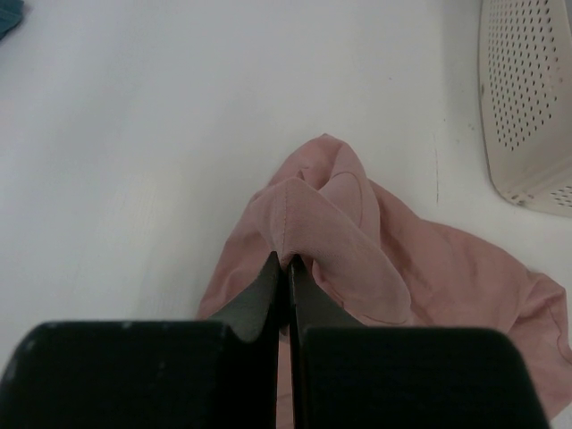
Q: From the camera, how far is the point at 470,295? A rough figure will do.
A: 14 in, roughly.
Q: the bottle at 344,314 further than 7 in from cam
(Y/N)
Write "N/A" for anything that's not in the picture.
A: N/A
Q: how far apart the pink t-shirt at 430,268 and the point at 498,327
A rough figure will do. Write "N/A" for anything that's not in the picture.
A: ~3 in
